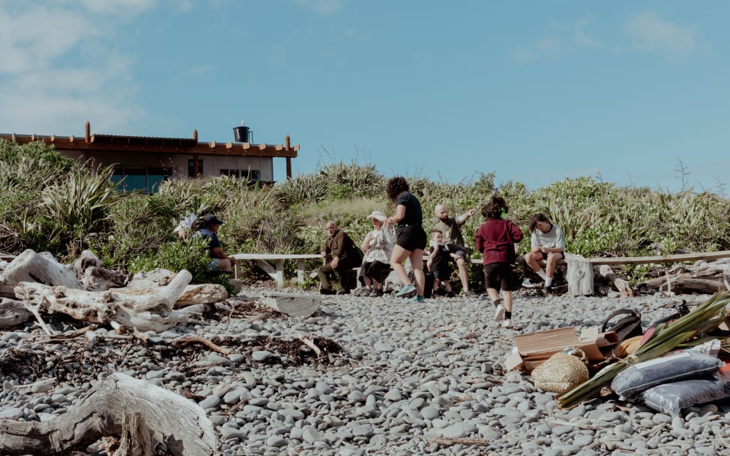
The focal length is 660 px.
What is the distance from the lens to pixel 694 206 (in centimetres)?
1217

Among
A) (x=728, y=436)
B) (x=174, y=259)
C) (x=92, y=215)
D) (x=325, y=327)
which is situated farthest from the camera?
(x=92, y=215)

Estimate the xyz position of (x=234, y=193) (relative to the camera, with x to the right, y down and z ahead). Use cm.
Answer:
(-341, -90, 1725)

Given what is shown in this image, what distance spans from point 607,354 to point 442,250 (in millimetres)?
5107

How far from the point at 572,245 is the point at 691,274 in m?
1.84

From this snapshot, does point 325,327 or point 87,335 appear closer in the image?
point 87,335

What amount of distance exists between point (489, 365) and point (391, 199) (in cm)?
394

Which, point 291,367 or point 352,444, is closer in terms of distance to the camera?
point 352,444

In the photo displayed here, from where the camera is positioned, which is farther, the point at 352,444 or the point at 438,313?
the point at 438,313

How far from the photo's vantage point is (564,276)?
10094mm

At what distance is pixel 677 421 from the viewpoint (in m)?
3.90

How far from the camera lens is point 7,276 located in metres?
6.62

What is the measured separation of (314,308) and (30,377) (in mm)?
3036

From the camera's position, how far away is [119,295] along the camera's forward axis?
19.6 ft

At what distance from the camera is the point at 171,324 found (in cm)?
598

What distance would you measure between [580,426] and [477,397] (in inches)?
32.0

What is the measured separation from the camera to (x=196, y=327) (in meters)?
6.14

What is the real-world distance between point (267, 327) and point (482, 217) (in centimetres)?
714

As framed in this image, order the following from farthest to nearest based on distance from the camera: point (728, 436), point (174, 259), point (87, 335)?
point (174, 259) > point (87, 335) > point (728, 436)

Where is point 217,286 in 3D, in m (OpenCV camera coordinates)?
(-1.52, 0.60, 6.82)

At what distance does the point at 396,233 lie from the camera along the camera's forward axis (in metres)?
8.61

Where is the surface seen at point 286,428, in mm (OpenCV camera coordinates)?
(-465, 1182, 3885)

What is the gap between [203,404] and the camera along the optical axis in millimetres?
4176
